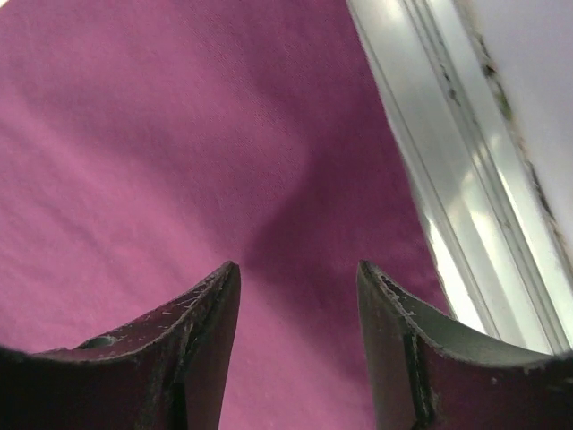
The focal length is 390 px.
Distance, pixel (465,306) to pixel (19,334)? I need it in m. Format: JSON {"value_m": 0.277}
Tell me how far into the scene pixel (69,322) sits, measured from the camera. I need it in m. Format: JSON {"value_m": 0.240}
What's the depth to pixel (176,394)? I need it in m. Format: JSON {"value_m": 0.081}
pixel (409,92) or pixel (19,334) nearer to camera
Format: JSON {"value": "pixel (409,92)"}
